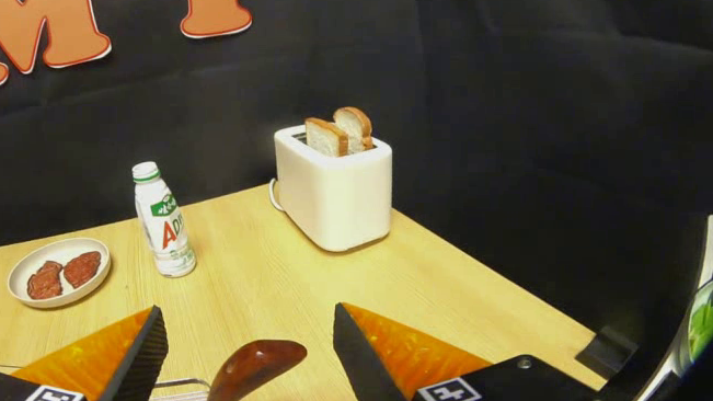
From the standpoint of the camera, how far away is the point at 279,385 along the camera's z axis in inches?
11.76

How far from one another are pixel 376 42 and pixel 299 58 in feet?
0.762

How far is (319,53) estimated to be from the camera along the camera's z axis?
0.771m

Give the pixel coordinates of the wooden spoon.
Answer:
(223, 397)

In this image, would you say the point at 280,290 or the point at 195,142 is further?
the point at 195,142

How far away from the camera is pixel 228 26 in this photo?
24.86 inches

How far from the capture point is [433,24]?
860 millimetres

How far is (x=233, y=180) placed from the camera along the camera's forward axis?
0.782 meters

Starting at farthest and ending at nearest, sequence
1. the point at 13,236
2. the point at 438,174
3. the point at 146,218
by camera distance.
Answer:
the point at 438,174 > the point at 13,236 > the point at 146,218

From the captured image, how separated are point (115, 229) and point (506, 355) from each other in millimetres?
697

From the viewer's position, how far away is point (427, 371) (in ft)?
0.329

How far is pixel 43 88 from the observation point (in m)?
0.465

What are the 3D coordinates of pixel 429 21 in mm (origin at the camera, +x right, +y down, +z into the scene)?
(243, -540, 860)

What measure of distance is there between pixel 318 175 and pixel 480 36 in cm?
64.6

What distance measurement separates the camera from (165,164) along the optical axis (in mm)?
680

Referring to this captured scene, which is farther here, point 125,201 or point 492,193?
point 492,193

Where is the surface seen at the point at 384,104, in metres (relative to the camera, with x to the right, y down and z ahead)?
(0.087, -0.287, 0.928)

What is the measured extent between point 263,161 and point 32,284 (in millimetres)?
587

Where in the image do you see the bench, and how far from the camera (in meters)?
(284,271), 0.469 meters
